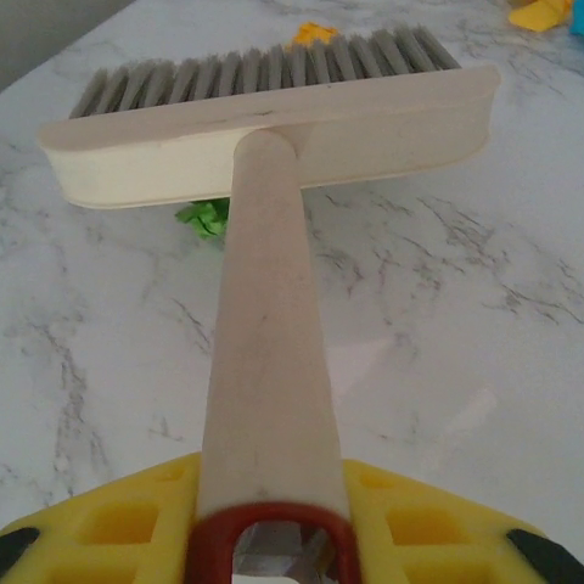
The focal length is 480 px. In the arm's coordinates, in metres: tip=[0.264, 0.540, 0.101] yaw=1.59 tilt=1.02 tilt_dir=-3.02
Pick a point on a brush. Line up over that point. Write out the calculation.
Brush: at (273, 122)
Where the gripper would land: (275, 480)
Gap right in the image ~ -0.001 m
Gap up in the image ~ 0.105 m
Image right, in the arm's axes = (cos(yaw), sin(yaw)) = (cos(1.59), sin(1.59)) = (-0.019, 1.000)
Image up, in the arm's axes = (-sin(yaw), cos(yaw)) = (-1.000, -0.019)
Move = gap right * image right + gap up * image up = -0.001 * (-0.019, 1.000) + 0.105 * (-1.000, -0.019) = (-0.105, -0.003) m
Target = tip + move = (0.264, 0.540) + (-0.105, -0.003) = (0.159, 0.537) m
Length of the move = sqrt((-0.105)**2 + (-0.003)**2) = 0.105 m
Lined up before moving (within 0.02 m)? 0.105 >= 0.02, so no
